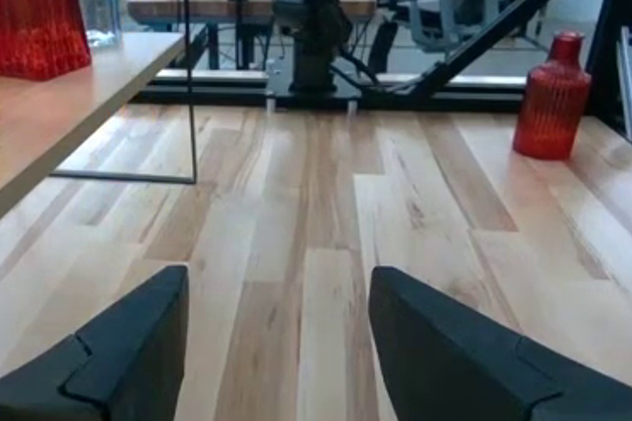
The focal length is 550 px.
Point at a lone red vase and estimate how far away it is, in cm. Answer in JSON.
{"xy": [551, 99], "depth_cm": 56.4}
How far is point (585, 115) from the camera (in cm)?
70.8
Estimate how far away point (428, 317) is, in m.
0.082
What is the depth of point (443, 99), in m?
0.729
